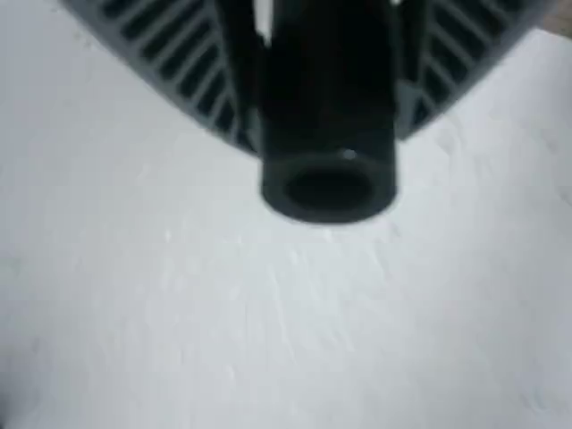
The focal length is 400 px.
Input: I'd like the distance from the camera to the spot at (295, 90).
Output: 0.081 metres
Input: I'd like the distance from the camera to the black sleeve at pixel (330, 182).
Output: 0.089 metres
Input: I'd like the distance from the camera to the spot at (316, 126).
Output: 0.077 metres
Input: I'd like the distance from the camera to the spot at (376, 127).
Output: 0.079 metres
